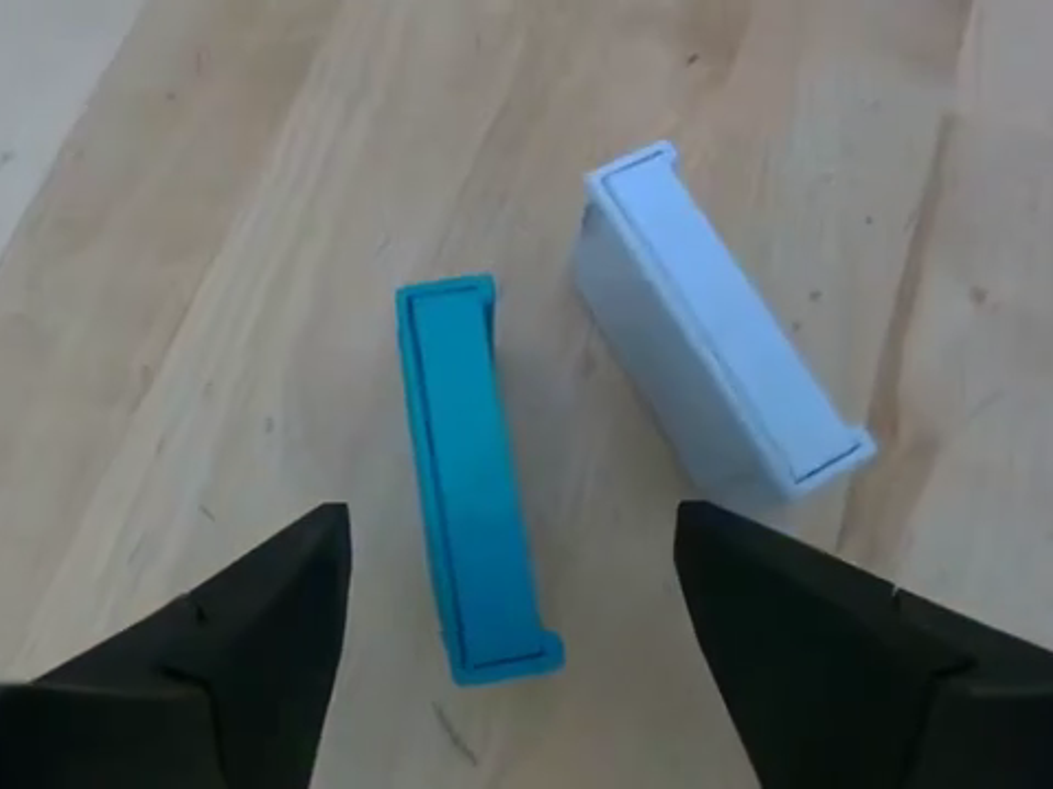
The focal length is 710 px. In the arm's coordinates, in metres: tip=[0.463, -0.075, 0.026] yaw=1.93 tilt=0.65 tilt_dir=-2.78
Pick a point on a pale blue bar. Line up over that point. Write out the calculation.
Pale blue bar: at (718, 360)
Spot straight below the gripper: (510, 527)
Error right in the image ≈ 0.031 m
Error up in the image ≈ 0.024 m
Image right, in the arm's axes = (cos(yaw), sin(yaw)) = (cos(1.93), sin(1.93)) = (-0.352, 0.936)
Image up, in the arm's axes = (-sin(yaw), cos(yaw)) = (-0.936, -0.352)
Move = error right × image right + error up × image up = 0.031 × (-0.352, 0.936) + 0.024 × (-0.936, -0.352) = (-0.033, 0.021) m
New position = tip + move = (0.463, -0.075) + (-0.033, 0.021) = (0.430, -0.054) m
Length of the move = √((-0.033)² + 0.021²) = 0.039 m
Lined up already (within 0.02 m)? 0.039 ≥ 0.02, so no
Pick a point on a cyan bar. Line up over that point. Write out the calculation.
Cyan bar: at (472, 483)
Spot straight below the gripper: (510, 527)
Error right in the image ≈ -0.006 m
Error up in the image ≈ 0.007 m
Image right, in the arm's axes = (cos(yaw), sin(yaw)) = (cos(1.93), sin(1.93)) = (-0.352, 0.936)
Image up, in the arm's axes = (-sin(yaw), cos(yaw)) = (-0.936, -0.352)
Move = error right × image right + error up × image up = -0.006 × (-0.352, 0.936) + 0.007 × (-0.936, -0.352) = (-0.004, -0.008) m
New position = tip + move = (0.463, -0.075) + (-0.004, -0.008) = (0.459, -0.083) m
Length of the move = √((-0.004)² + (-0.008)²) = 0.009 m
Lined up already (within 0.02 m)? 0.009 < 0.02, so yes
